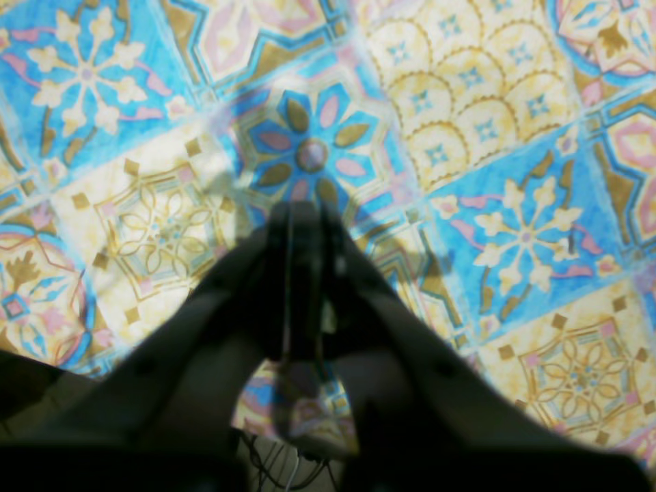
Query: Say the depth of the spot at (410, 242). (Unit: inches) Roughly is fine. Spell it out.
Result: eight inches
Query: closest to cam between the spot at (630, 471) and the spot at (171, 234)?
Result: the spot at (630, 471)
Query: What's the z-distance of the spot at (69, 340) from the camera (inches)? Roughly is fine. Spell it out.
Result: eight inches
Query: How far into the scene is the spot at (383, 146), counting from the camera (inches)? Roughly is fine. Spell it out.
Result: eight inches
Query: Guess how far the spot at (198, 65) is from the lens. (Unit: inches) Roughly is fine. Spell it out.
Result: seven inches
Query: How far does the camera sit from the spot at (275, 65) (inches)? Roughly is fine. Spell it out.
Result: eight inches
